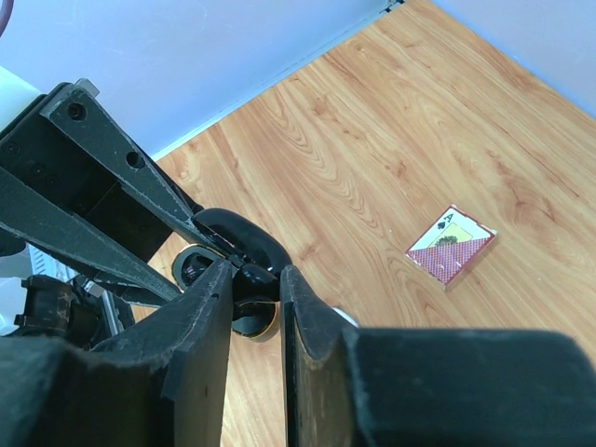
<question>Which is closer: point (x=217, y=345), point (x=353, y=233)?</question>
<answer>point (x=217, y=345)</answer>
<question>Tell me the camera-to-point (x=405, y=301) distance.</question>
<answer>roughly 51.8 cm</answer>
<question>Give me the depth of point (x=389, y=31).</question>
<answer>roughly 72.2 cm</answer>
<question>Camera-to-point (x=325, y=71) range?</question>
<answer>roughly 72.1 cm</answer>
